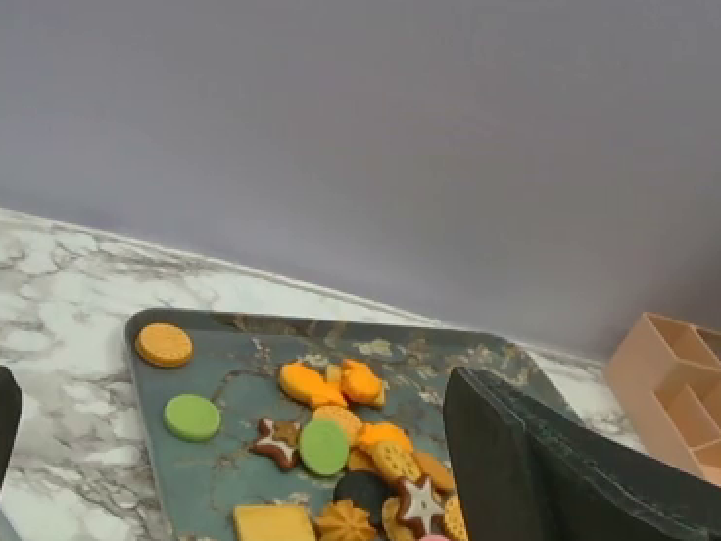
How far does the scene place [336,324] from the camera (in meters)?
0.760

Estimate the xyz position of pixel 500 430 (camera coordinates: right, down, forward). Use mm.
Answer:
(21, 24, 119)

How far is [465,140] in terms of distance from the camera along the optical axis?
0.774 m

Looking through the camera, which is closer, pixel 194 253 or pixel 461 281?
pixel 194 253

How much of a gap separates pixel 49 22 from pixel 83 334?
28.2cm

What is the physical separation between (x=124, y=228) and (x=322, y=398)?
294 mm

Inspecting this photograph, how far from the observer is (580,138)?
78.9 cm

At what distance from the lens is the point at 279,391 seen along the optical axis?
0.660 meters

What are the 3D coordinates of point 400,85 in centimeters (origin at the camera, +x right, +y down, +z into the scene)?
(3.6, -17.3, 73.6)

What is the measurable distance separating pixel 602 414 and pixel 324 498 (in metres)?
0.395

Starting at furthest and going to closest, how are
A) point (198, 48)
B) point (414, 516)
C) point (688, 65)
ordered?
point (688, 65)
point (198, 48)
point (414, 516)

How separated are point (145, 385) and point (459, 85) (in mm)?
400

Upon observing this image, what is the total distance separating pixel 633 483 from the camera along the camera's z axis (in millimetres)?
91

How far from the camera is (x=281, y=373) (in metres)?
0.660

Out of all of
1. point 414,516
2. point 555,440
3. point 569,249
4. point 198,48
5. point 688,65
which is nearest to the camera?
point 555,440

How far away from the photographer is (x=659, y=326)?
88.7 centimetres

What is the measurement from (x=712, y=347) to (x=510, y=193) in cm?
30.6

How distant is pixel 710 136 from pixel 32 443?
69.1 cm

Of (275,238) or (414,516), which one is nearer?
(414,516)

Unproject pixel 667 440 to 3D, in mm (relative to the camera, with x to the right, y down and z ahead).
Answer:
(303, 170, 803)

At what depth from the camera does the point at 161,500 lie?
49.9cm

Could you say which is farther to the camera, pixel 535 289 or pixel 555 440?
pixel 535 289

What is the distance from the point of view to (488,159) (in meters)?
0.790
